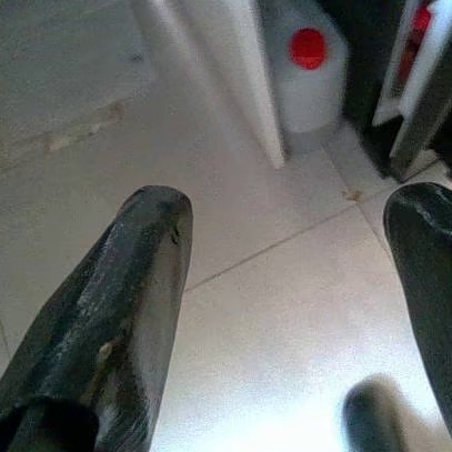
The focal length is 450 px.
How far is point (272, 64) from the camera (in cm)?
49.9
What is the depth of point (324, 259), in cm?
66.4
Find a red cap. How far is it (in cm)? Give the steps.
Position in the image: (308, 46)
Endpoints: (308, 28), (308, 70)
Size in the image = 70 - 28 = 42 px
True size: about 4.4 cm
Distance from the camera = focal length * true size / size in the image = 450 * 4.4 / 42 = 47.1 cm
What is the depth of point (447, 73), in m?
0.41
